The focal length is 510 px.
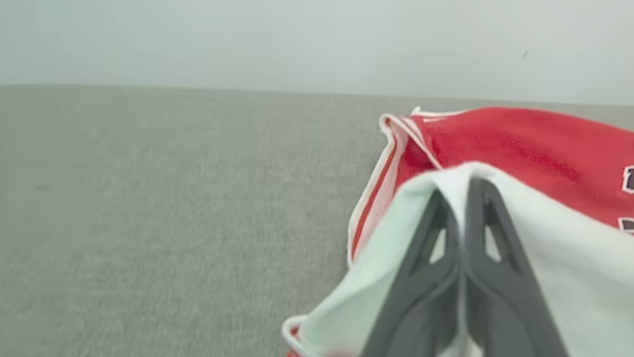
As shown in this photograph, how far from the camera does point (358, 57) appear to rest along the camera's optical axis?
0.594 meters

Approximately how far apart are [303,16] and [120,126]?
0.263m

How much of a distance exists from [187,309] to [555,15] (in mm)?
524

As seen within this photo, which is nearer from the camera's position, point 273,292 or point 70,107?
point 273,292

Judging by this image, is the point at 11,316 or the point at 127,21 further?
the point at 127,21

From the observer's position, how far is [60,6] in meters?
0.583

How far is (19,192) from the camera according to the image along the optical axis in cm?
31.9

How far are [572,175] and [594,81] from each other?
0.398 metres

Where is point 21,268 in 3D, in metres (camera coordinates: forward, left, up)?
(0.265, 0.129, -0.040)

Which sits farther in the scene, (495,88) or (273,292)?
(495,88)

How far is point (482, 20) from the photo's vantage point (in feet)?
1.851

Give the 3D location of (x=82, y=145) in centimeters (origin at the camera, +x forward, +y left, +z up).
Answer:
(36.2, 14.1, 2.1)

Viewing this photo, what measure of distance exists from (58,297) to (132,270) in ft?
0.096

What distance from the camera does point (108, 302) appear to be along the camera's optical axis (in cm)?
24.3

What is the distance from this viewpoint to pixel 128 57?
23.86 inches

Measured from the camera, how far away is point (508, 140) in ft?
0.966

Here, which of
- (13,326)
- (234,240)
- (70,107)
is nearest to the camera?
(13,326)

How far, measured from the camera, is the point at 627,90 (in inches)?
23.50

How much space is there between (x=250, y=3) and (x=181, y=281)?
395mm

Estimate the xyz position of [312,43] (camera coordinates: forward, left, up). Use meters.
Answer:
(0.589, 0.004, 0.151)

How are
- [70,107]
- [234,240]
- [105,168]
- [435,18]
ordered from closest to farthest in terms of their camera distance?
1. [234,240]
2. [105,168]
3. [70,107]
4. [435,18]

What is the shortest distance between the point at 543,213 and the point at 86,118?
0.355m

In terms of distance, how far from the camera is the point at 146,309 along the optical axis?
0.783 ft
